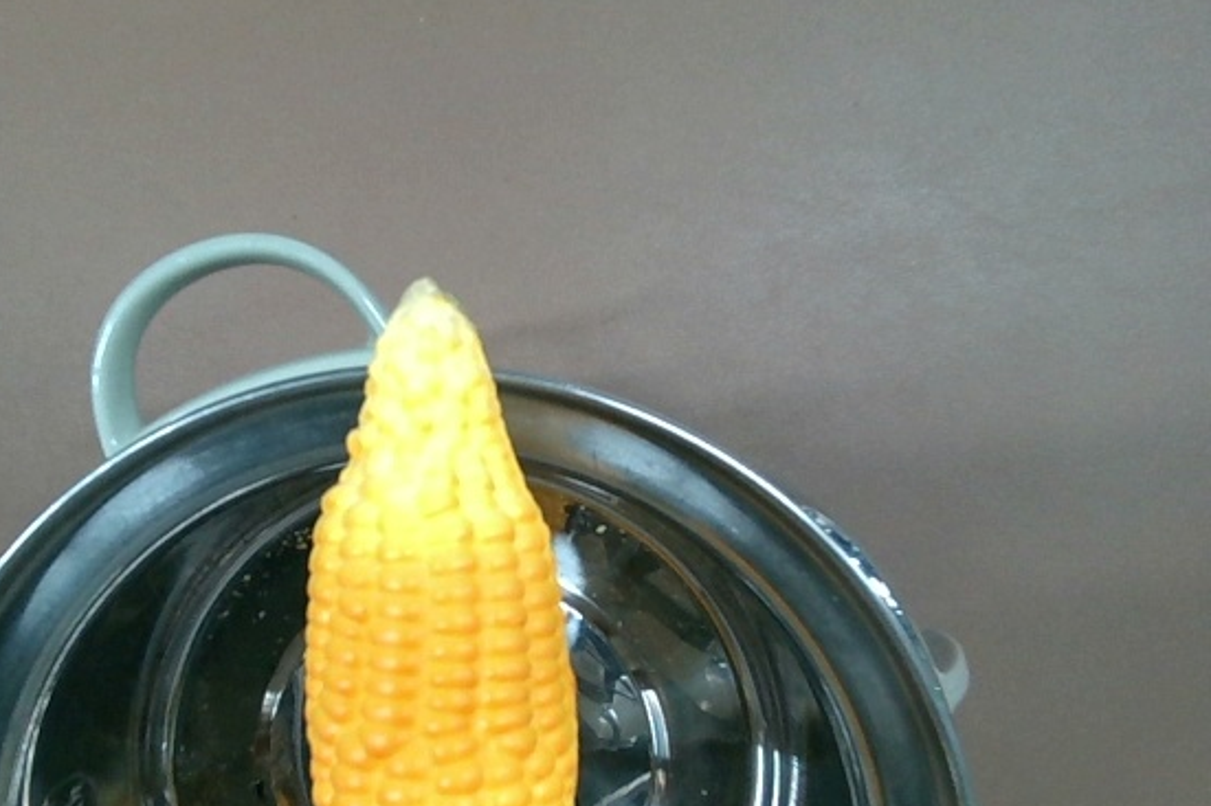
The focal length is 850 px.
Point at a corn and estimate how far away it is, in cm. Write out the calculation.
Position in the image: (442, 686)
Edges: (307, 662), (566, 653)
Apparent size = sqrt((566 - 307)^2 + (662 - 653)^2) = 259 px
Physical size ≈ 4.1 cm
Distance = focal length * physical size / apparent size = 850 * 4.1 / 259 = 13.5 cm
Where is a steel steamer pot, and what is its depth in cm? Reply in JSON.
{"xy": [104, 745], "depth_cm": 20.7}
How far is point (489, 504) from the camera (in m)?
0.133
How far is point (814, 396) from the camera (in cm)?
29.3
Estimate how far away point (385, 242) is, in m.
0.291
